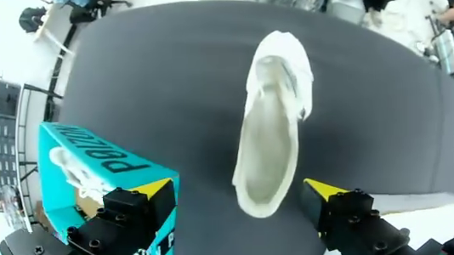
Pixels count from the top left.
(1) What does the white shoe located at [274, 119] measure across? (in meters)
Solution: 0.067 meters
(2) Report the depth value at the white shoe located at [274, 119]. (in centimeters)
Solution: 21.1 centimeters
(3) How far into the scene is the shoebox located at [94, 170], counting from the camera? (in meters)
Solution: 0.185 meters
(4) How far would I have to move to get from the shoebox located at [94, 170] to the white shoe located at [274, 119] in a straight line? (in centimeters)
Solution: 26.0 centimeters
